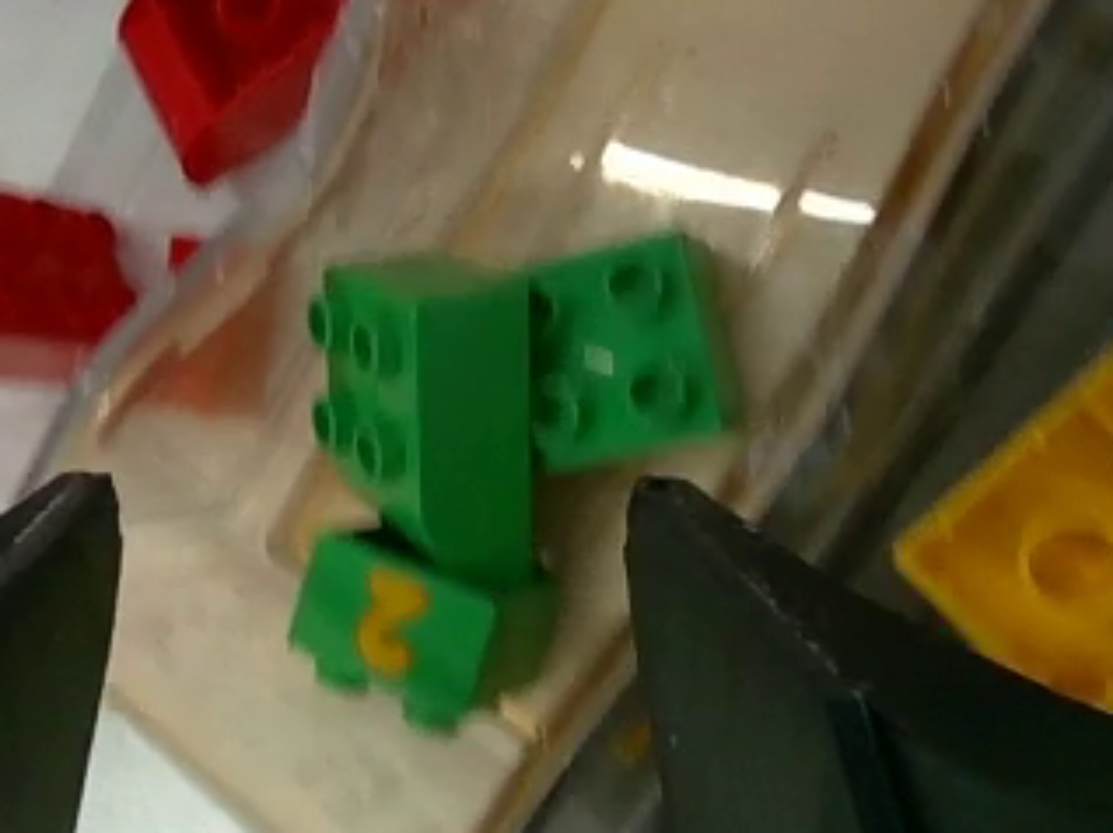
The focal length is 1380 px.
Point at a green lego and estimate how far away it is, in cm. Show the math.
Position in the image: (631, 337)
Edge pixels: (603, 249), (643, 452)
Apparent span = √((643 − 603)² + (452 − 249)²) = 207 px
Physical span ≈ 3.1 cm
Depth = focal length × physical span / apparent span = 1380 × 3.1 / 207 = 20.7 cm
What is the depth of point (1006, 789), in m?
0.06
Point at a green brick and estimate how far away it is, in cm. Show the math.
Position in the image: (414, 631)
Edge pixels: (300, 600), (536, 664)
Apparent span = √((536 − 300)² + (664 − 600)²) = 245 px
Physical span ≈ 3.7 cm
Depth = focal length × physical span / apparent span = 1380 × 3.7 / 245 = 20.8 cm
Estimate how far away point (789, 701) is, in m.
0.09
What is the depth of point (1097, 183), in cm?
19.8
